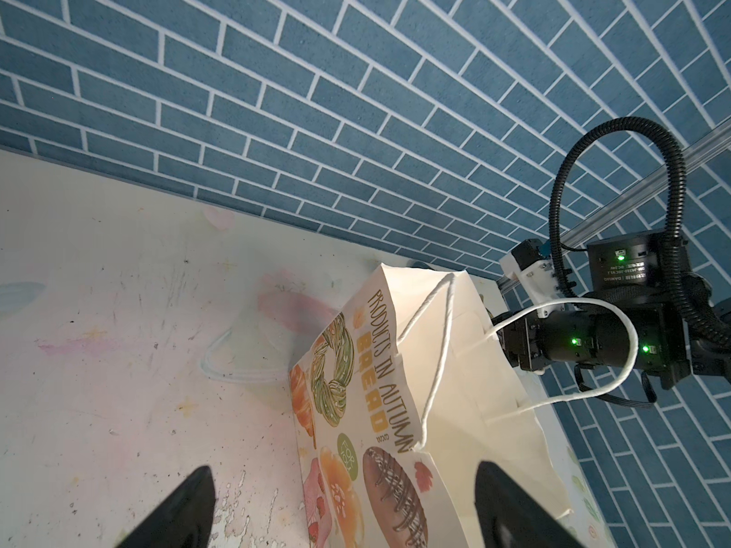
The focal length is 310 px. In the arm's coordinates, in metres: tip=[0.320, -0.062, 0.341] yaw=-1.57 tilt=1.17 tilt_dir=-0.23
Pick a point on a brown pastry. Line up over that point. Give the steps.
Brown pastry: at (393, 497)
Going straight down, the gripper lands at: (189, 525)
Gap right in the picture: about 0.105 m
Gap up in the picture: about 0.009 m
Picture right, in the arm's axes = (cos(yaw), sin(yaw)) = (cos(-1.57), sin(-1.57)) = (0.001, -1.000)
Picture up, in the arm's axes = (-sin(yaw), cos(yaw)) = (1.000, 0.001)
Move = gap right * picture right + gap up * picture up = 0.105 * (0.001, -1.000) + 0.009 * (1.000, 0.001) = (0.009, -0.105) m
New position = tip + move = (0.320, -0.062) + (0.009, -0.105) = (0.329, -0.167) m
Length of the move = sqrt(0.009^2 + (-0.105)^2) = 0.105 m
Lined up before moving (within 0.02 m)? 0.105 >= 0.02, so no
